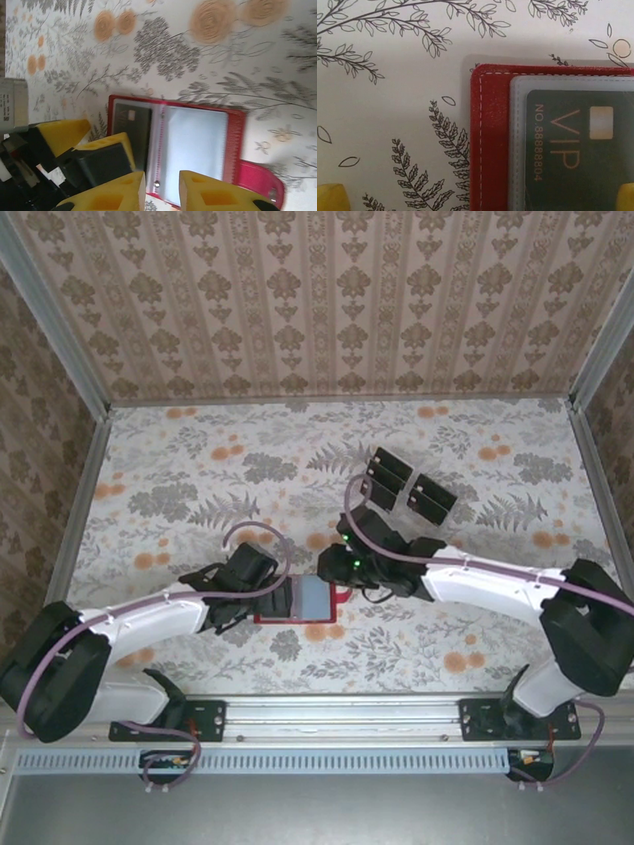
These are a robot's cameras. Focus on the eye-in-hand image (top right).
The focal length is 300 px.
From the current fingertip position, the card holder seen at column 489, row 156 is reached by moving 1 millimeter to the left, 9 millimeters up and 8 millimeters forward.
